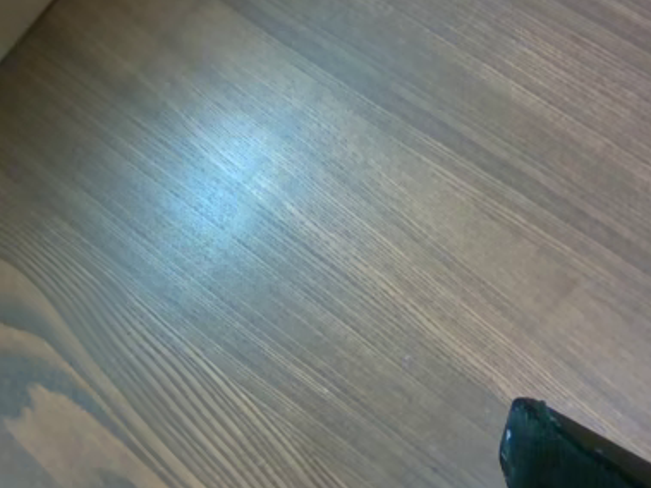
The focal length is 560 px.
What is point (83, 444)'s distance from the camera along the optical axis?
0.419m

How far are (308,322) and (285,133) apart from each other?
15.0 cm

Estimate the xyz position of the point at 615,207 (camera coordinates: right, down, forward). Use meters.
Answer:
(0.210, -0.028, 0.444)

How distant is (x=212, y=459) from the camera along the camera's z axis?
0.419 m

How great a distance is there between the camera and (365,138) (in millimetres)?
447

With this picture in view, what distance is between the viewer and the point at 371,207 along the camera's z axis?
441mm

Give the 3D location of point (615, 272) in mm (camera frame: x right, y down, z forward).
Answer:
(207, 20, 439)

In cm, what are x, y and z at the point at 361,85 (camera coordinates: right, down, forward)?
(2.7, -12.7, 45.1)

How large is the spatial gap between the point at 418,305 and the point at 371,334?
4.1 cm

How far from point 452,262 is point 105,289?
27.1 cm

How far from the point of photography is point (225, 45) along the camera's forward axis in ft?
1.487

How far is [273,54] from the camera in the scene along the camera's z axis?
453 millimetres

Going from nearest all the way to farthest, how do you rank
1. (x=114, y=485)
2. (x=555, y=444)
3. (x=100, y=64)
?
(x=555, y=444) < (x=114, y=485) < (x=100, y=64)

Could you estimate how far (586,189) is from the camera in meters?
0.445

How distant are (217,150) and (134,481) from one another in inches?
10.55

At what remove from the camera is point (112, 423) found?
420 mm

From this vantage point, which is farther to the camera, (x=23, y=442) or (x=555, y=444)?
(x=23, y=442)

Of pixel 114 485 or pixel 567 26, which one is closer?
pixel 114 485

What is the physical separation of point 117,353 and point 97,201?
12.5cm

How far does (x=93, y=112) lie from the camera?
44.6 centimetres

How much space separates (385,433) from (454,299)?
4.37 inches

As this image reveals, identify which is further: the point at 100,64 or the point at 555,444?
the point at 100,64

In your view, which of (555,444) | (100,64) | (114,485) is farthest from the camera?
(100,64)
